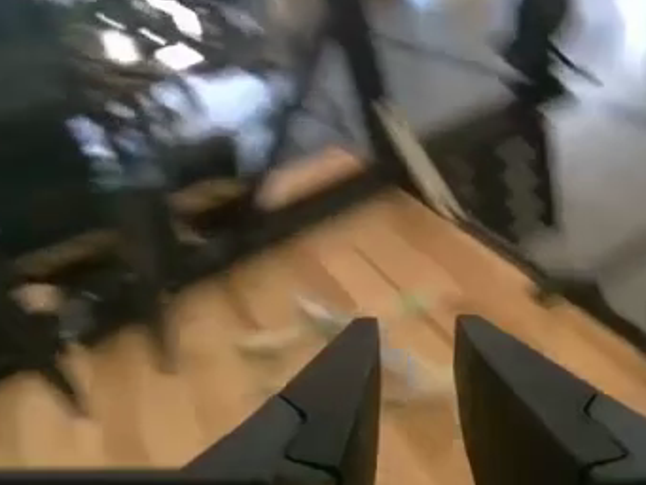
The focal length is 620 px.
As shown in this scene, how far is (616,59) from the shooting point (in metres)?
2.850

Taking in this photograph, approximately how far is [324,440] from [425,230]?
0.622 m

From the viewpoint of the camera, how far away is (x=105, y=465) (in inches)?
20.82

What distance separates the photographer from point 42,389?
0.646 metres

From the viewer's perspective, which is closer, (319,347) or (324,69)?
(319,347)

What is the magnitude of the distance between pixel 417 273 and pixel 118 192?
390 millimetres

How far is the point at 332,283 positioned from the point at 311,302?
3.5 centimetres

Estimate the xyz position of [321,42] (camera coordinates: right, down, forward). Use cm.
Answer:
(-0.1, -21.8, 66.6)

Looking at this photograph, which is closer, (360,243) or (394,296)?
(394,296)

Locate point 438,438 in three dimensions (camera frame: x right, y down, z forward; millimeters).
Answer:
(85, 142, 444)

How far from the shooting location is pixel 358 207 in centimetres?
76.3

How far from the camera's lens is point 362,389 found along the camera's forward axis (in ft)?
0.249

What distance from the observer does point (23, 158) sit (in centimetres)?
26.8

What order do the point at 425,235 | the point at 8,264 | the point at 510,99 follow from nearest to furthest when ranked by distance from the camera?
the point at 8,264 < the point at 425,235 < the point at 510,99

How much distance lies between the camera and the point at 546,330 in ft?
1.635

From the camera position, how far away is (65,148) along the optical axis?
27.2 cm

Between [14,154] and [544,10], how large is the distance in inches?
25.60

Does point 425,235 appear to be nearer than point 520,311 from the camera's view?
No

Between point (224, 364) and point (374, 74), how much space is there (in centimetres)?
35.6

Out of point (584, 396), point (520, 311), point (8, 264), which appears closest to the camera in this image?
point (584, 396)

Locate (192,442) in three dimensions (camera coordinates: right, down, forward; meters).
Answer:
(-0.107, 0.165, 0.519)

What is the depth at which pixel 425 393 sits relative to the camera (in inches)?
18.81

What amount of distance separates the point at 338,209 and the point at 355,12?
0.233 meters
